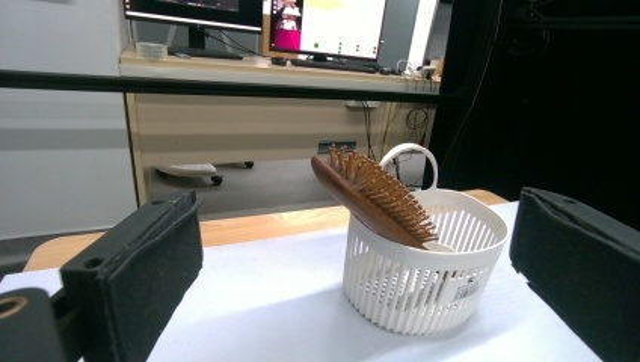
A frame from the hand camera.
**Question:** Suppose the small white slotted basket at (414, 288) doesn't move. Would the monitor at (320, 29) have to travel farther from the camera or closer to the camera to reach it?
**Answer:** closer

**Question:** Take the brown wooden hairbrush as the reference point: in the frame, is the monitor up or down from it?
**Answer:** up

**Question:** What depth direction, closer to the camera or farther from it, takes the monitor to the brown wooden hairbrush?
**Answer:** closer

**Question:** which way does the brown wooden hairbrush move in the image to get to the small white slotted basket at (414, 288), up or down?
**Answer:** down

